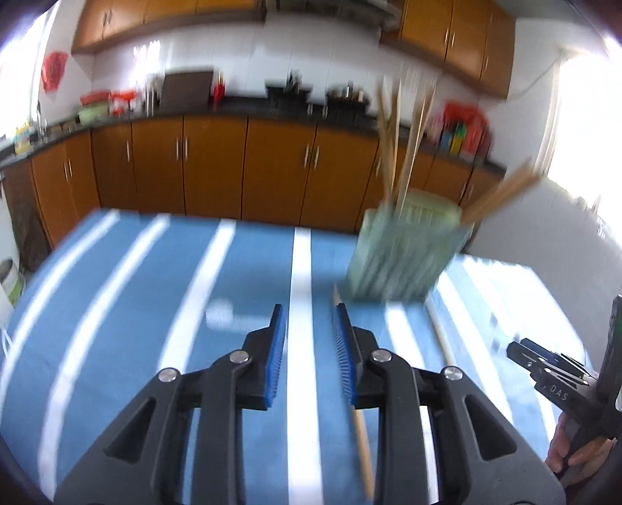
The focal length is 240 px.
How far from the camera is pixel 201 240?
368 millimetres

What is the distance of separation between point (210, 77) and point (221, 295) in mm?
1790

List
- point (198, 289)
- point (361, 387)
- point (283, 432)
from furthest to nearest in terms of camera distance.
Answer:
point (198, 289) → point (283, 432) → point (361, 387)

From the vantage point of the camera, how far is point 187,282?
0.959ft

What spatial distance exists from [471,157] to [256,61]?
1833mm

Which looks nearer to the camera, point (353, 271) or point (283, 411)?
point (283, 411)

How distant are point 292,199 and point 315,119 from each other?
50.2 cm

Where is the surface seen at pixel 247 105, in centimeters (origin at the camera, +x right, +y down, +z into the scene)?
(-43.4, -101.6, 136.6)

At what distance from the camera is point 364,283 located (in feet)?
0.95

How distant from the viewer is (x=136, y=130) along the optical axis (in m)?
1.00

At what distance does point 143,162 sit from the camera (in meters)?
1.14

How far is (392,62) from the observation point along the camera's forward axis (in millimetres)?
1365

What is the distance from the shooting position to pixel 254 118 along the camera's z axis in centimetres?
111.1

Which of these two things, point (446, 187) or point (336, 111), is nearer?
point (336, 111)

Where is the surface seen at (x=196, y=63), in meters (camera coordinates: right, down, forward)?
(-0.866, -1.447, 1.231)

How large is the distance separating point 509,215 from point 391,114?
193.0 cm

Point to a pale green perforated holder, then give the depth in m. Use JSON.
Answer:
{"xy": [404, 253], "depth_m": 0.261}

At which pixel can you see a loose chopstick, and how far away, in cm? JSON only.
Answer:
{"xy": [359, 431], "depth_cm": 17.8}

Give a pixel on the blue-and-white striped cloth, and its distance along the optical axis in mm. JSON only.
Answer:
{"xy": [136, 310], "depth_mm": 232}

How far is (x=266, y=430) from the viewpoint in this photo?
6.67 inches
